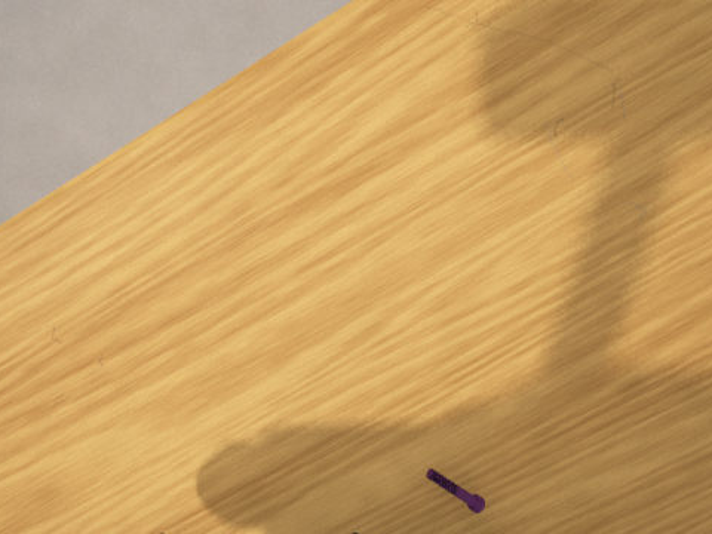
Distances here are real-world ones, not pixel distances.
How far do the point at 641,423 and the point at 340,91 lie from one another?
0.404 ft

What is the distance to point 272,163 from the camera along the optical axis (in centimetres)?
15.6

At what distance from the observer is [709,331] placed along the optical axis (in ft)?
0.572

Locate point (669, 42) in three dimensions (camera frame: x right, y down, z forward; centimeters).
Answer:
(7.6, -5.5, 15.6)

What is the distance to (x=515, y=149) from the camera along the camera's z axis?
0.523 ft

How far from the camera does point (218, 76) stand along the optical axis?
0.747 meters

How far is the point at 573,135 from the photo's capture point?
0.160 meters

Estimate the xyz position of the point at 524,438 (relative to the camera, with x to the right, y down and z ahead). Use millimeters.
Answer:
(47, 48, 178)

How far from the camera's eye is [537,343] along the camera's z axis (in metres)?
0.172

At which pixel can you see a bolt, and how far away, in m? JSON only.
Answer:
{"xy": [457, 491], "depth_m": 0.176}

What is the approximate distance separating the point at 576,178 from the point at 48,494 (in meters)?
0.168

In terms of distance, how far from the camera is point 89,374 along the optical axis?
0.165 meters

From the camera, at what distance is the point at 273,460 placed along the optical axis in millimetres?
174

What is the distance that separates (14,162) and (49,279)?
70.0 centimetres
